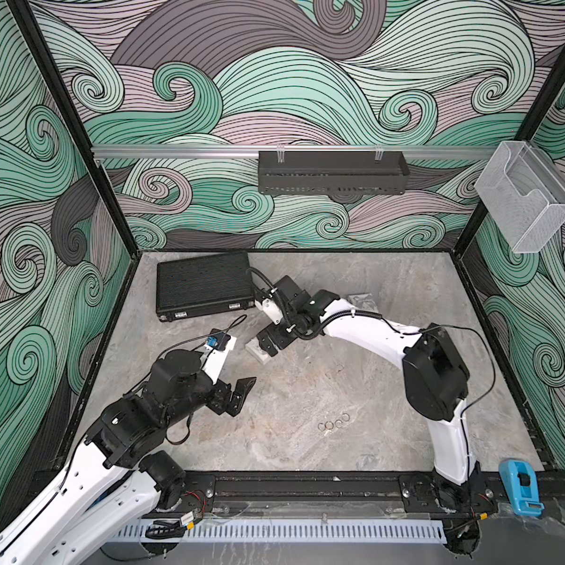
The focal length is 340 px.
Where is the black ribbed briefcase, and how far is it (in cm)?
(186, 289), 105.0 cm
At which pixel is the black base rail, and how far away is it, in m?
(417, 488), 0.748 m
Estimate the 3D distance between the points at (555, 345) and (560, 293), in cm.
13.2
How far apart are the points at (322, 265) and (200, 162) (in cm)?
52.1
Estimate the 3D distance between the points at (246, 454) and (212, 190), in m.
0.769
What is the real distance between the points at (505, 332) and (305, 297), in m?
0.708
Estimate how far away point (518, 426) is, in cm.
84.6
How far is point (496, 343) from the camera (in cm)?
105.4
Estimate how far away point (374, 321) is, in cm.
58.6
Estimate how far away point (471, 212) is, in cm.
115.4
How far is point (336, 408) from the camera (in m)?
0.878
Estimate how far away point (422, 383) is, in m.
0.504
